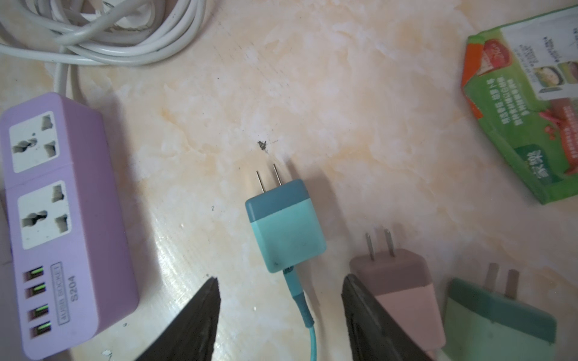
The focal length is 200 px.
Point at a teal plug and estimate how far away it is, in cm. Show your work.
Position in the image: (284, 221)
Edge pixels: (252, 227), (312, 205)
Size in pixels = √((312 - 252)² + (227 - 205)²) = 64 px
True size ≈ 4.0 cm
Distance from the camera = focal length × true size / size in pixels = 200 × 4.0 / 64 = 12.5 cm
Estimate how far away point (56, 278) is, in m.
0.125
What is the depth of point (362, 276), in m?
0.123
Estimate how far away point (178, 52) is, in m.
0.178
